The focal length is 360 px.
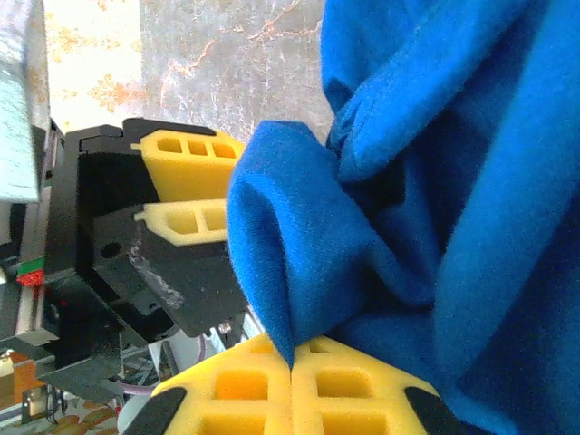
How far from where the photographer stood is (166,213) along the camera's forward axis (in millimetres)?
117

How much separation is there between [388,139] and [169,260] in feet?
0.233

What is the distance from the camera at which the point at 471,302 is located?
0.252ft

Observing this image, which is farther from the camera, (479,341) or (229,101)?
(229,101)

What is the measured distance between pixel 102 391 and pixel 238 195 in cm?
9.9

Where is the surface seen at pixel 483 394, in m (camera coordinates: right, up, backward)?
(0.047, -0.045, -0.088)

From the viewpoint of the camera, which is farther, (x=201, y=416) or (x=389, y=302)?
(x=389, y=302)

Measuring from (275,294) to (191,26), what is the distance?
309 millimetres

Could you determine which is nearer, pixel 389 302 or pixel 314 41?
pixel 389 302

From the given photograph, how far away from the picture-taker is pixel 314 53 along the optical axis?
17.7 cm

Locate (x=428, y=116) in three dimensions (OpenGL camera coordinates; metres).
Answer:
(0.030, 0.022, -0.079)

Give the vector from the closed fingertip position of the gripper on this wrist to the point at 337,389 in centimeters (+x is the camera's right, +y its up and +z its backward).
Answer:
(0.9, 0.0, 2.1)

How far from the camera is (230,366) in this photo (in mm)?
71

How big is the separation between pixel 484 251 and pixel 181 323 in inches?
4.13

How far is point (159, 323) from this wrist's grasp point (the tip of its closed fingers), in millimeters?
75

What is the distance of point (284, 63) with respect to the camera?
7.93 inches

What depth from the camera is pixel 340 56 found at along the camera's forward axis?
0.097m

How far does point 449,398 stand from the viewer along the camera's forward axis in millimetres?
85

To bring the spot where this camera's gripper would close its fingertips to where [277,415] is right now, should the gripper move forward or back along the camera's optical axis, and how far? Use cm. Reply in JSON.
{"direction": "back", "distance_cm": 3.8}

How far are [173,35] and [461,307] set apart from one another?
0.372 m

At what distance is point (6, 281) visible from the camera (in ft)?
0.345

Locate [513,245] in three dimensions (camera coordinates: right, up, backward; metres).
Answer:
(0.045, -0.006, -0.072)

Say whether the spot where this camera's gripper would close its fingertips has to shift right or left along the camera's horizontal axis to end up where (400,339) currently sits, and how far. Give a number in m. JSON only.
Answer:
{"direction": "right", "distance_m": 0.025}

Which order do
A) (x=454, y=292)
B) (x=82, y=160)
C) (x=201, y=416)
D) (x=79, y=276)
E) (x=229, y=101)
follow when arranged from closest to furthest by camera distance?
(x=201, y=416) → (x=454, y=292) → (x=79, y=276) → (x=82, y=160) → (x=229, y=101)

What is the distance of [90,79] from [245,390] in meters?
0.563

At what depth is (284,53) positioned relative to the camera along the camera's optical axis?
19.9 cm

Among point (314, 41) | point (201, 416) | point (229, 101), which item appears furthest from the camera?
point (229, 101)
